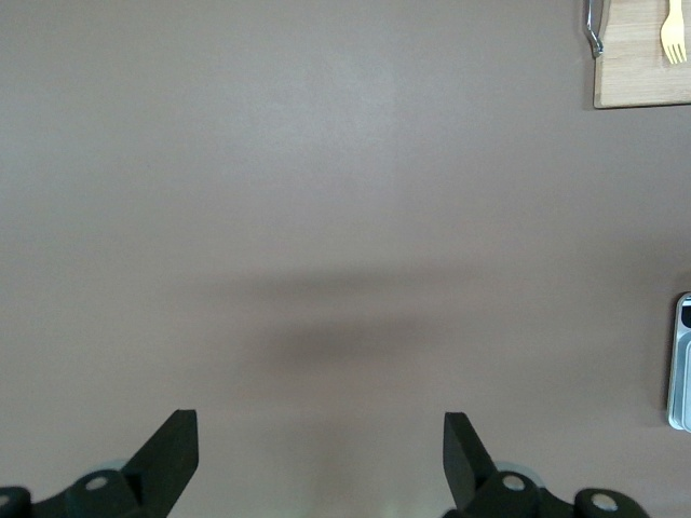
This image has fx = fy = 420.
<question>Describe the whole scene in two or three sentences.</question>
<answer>The view looks onto a mostly empty, plain greyish-beige surface with soft shadows across the middle. A light wooden board with a metal handle and a pale yellow fork on it is partly visible in the top right corner, and a light blue-grey object with rounded corners and a dark patch is cut off by the right edge. Two black gripper fingers reach in from the bottom.</answer>
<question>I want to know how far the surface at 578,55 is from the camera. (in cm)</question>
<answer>around 51 centimetres</answer>
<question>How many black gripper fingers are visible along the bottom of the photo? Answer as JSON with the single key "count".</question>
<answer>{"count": 2}</answer>
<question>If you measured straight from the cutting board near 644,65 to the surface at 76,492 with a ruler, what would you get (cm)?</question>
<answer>around 67 centimetres</answer>
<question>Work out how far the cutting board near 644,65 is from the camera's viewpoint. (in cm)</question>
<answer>around 51 centimetres</answer>
